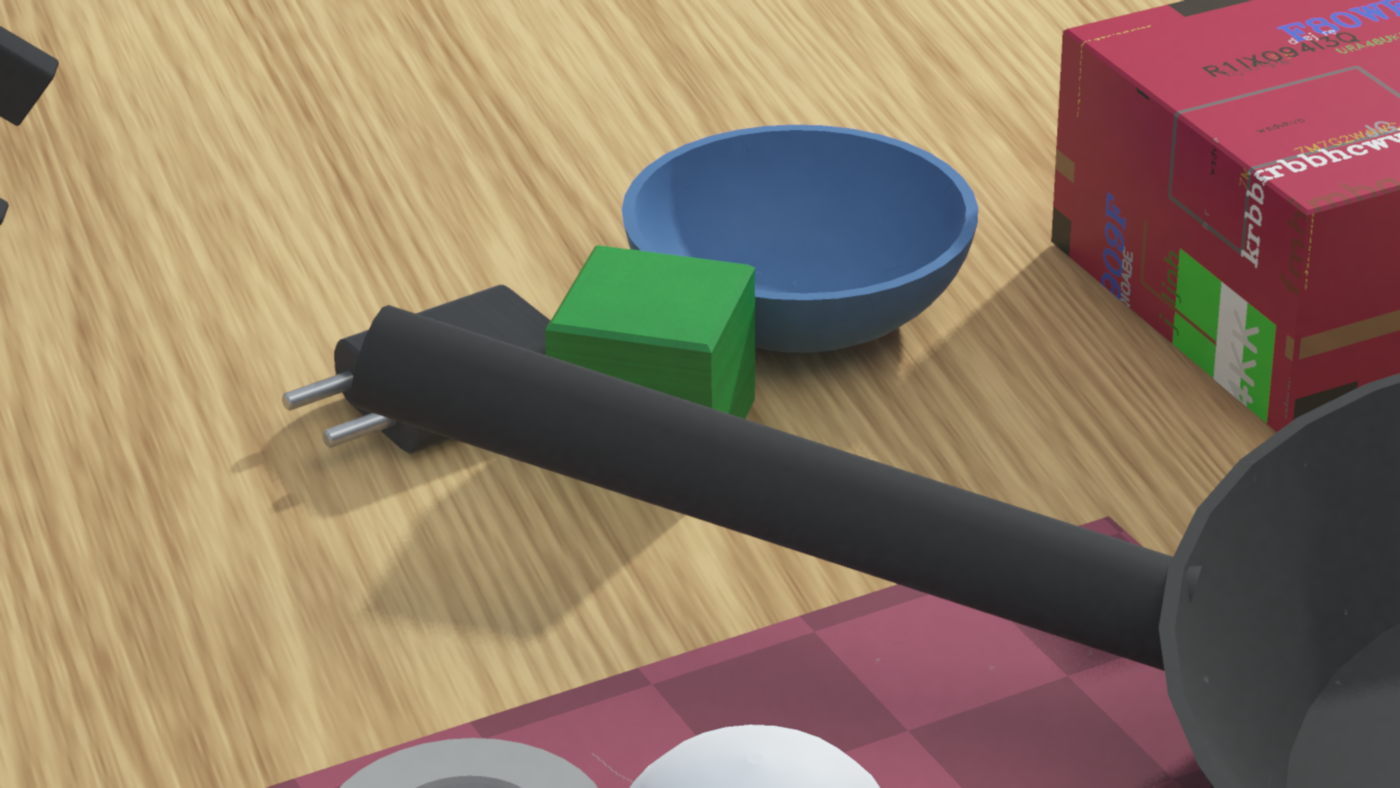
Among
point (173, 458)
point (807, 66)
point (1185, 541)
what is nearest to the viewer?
point (1185, 541)

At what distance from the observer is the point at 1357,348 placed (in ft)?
2.640

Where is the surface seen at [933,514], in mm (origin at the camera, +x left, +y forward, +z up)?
(-46, 691, -24)

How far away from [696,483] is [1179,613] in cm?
9.8

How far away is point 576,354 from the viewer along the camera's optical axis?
0.783m

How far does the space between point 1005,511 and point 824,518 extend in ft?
0.117

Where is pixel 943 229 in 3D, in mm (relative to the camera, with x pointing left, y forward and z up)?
(-59, 858, 40)

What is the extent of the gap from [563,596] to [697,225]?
14.4cm

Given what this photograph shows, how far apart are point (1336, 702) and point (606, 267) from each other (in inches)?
7.71

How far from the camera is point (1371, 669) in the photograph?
72.7cm

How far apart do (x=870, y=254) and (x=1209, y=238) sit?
0.094 metres

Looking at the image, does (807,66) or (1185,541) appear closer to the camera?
(1185,541)

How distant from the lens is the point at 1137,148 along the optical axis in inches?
32.90

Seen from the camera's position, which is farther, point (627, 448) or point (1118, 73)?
point (1118, 73)

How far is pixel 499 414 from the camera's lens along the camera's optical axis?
2.305ft

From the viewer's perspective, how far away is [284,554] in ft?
2.538

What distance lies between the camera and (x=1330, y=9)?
0.861 m

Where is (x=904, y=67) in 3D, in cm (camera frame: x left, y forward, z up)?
(-5.6, 96.9, 9.0)

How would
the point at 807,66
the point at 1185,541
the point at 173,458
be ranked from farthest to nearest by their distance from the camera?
the point at 807,66, the point at 173,458, the point at 1185,541

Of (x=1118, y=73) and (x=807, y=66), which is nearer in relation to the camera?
(x=1118, y=73)

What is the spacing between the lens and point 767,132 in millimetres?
878

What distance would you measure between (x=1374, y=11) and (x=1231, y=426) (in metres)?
0.118

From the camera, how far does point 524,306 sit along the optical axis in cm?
82.8
